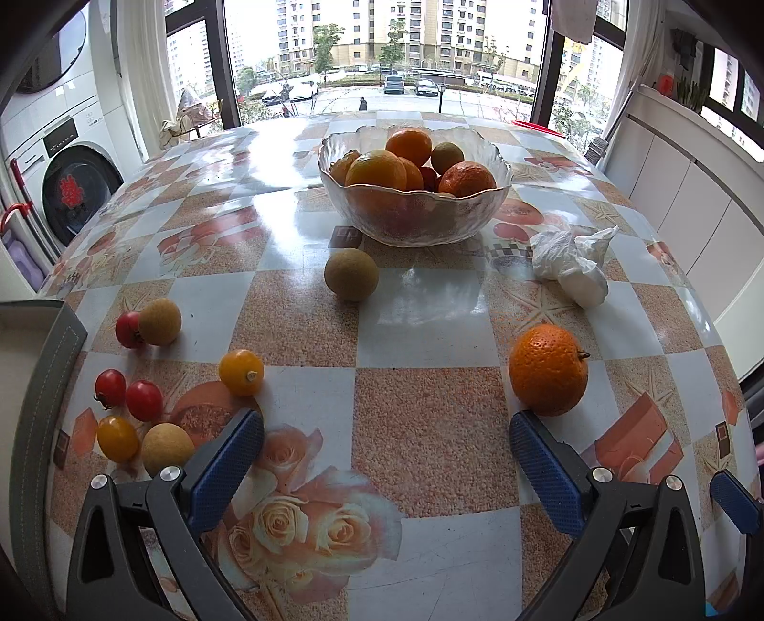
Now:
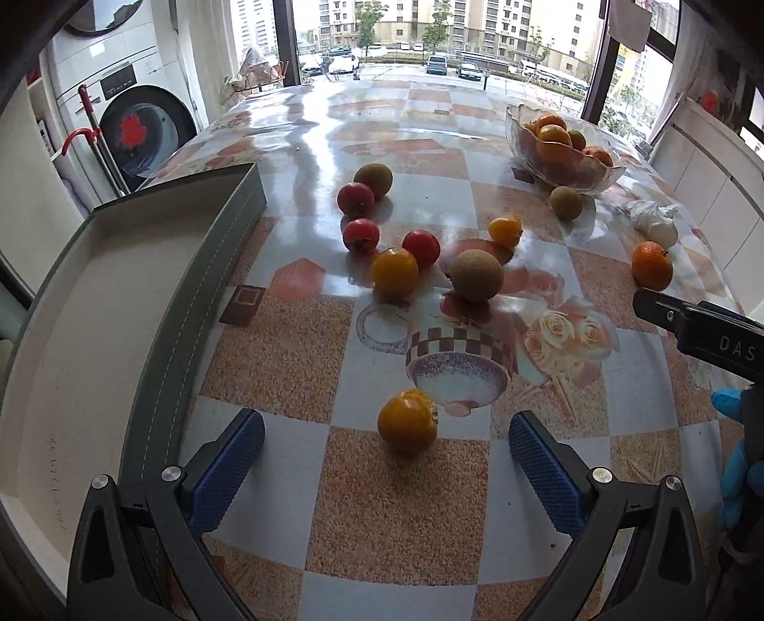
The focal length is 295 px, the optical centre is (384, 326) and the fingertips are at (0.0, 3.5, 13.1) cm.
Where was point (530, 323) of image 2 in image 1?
[242, 514]
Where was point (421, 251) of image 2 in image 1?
[140, 412]
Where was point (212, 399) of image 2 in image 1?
[55, 524]
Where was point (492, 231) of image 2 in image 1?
[222, 373]
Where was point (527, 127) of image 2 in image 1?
[330, 173]
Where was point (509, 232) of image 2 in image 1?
[236, 376]
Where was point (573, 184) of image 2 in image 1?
[421, 233]
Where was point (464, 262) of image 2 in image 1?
[150, 444]
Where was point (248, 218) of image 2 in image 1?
[66, 356]
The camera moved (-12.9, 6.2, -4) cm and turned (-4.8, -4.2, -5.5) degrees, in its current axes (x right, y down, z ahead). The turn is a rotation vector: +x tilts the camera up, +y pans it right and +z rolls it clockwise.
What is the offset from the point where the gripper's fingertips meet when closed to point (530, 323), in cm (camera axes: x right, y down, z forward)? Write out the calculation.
Same point in image 1: (242, 514)
Lens distortion: too large to triangulate
Estimated depth: about 13.8 cm
Right of the camera: about 7.5 cm
Down from the camera: about -0.2 cm
From the fingertips = (right, down, depth) - fingertips = (7.5, -0.2, 13.8) - (0.0, 3.5, 13.1) = (7.5, -3.7, 0.7) cm
Between the fingers? no
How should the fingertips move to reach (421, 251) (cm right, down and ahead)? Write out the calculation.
Same point in image 1: (140, 412)
Lens distortion: too large to triangulate
Estimated depth: about 14.5 cm
Right of the camera = (x - centre x) * depth / focal length = (421 - 384) * 14.5 / 295 = 1.8 cm
Down from the camera = (y - centre y) * depth / focal length = (251 - 326) * 14.5 / 295 = -3.7 cm
From the fingertips = (right, down, depth) - fingertips = (1.8, -3.7, 14.5) - (0.0, 3.5, 13.1) = (1.8, -7.2, 1.4) cm
Between the fingers? no
